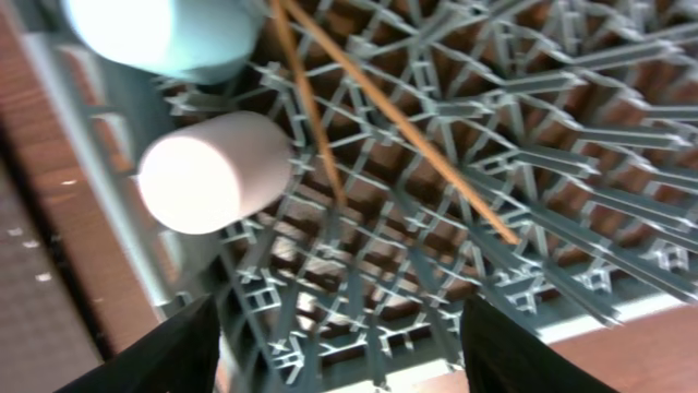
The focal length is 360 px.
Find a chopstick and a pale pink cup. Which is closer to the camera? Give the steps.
Chopstick: pixel (287, 39), depth ≈ 25.2 cm
Pale pink cup: pixel (214, 170), depth ≈ 18.5 cm
Compare the depths: 18.5 < 25.2
Closer to the camera: pale pink cup
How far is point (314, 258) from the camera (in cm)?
28.7
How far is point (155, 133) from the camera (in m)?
0.25
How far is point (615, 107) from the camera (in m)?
0.28
